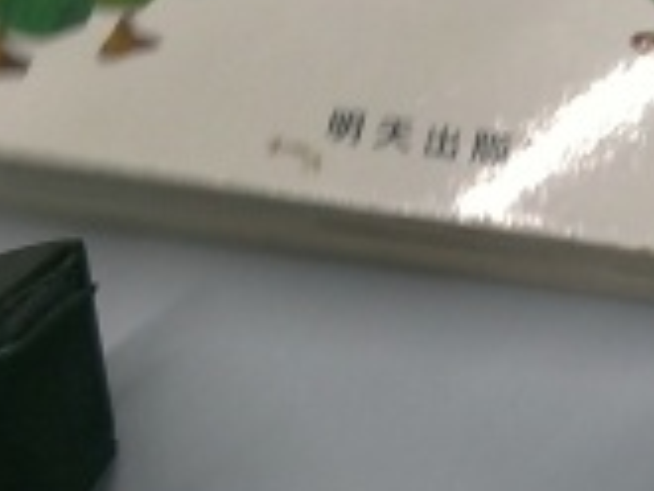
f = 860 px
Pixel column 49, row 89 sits 10.1 cm from the camera.
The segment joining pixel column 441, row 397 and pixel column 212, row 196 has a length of 3.3 cm.
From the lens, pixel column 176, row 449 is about 9.8 cm away.
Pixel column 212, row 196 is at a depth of 8.9 cm.
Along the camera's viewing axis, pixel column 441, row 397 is 9.5 cm out.
